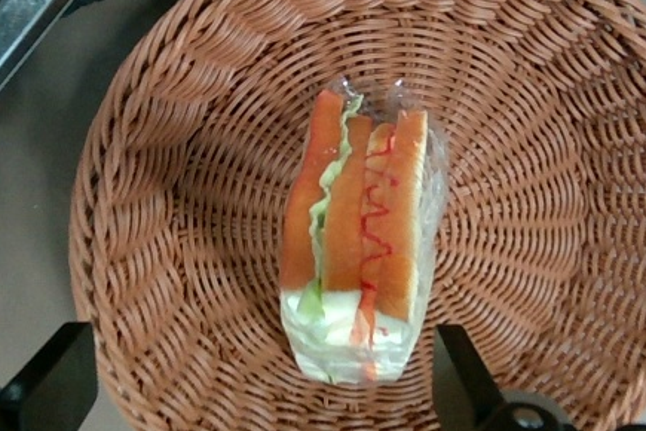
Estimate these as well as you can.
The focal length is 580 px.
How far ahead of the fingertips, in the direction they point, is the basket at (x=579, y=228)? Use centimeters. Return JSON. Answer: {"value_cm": 14.5}
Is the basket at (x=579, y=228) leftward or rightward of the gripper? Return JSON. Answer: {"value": "right"}
